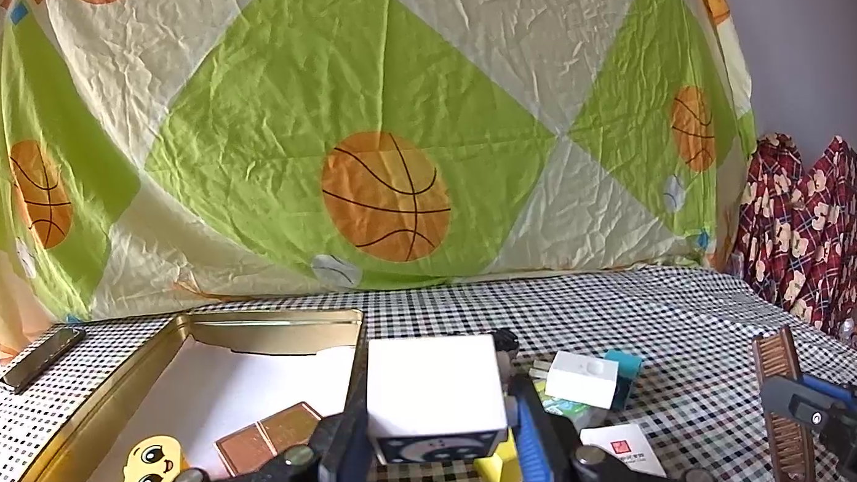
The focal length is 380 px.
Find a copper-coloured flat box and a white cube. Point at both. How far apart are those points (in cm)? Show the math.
Copper-coloured flat box: pixel (264, 437), depth: about 20.0 cm
White cube: pixel (434, 388), depth: about 10.1 cm
Difference in the image plane: about 12.5 cm
Depth difference = 20.0 - 10.1 = 9.9 cm
Straight-line distance = sqrt(difference in the image plane^2 + depth difference^2) = sqrt(12.5^2 + 9.9^2) = 15.9 cm
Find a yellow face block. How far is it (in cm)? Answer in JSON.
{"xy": [147, 474], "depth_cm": 13.7}
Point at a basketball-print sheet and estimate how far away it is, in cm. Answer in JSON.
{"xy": [387, 194], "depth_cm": 42.9}
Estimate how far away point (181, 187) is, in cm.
36.0
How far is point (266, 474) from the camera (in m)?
0.068
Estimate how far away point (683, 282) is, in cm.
50.4
